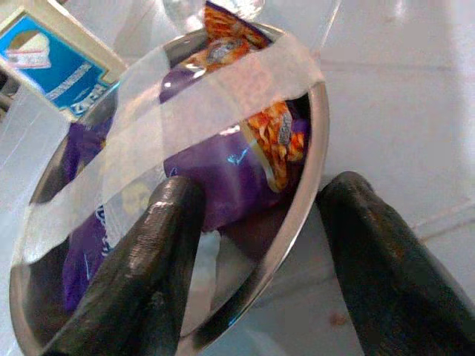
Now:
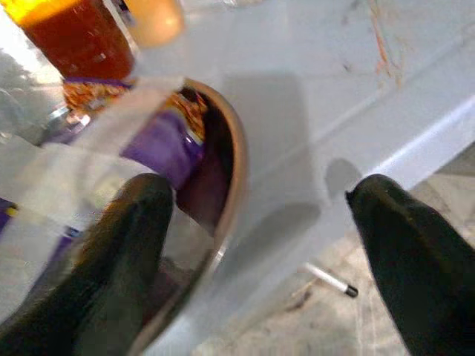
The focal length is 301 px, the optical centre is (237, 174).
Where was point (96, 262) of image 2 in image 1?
on the gripper
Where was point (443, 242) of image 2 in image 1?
on the gripper
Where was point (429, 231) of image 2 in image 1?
on the gripper
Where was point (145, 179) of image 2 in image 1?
on the gripper
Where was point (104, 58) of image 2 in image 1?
out of view
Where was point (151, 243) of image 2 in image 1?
on the gripper
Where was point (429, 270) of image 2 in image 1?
on the gripper
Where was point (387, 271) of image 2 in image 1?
on the gripper
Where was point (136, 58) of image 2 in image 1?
out of view
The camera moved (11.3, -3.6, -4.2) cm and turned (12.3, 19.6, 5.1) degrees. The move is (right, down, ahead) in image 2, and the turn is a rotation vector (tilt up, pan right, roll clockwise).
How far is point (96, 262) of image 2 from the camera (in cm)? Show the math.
In image 1: it moves with the camera, so can't triangulate
Estimated depth ~ 6.0 cm
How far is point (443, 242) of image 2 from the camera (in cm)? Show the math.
In image 1: it moves with the camera, so can't triangulate
Estimated depth ~ 6.4 cm
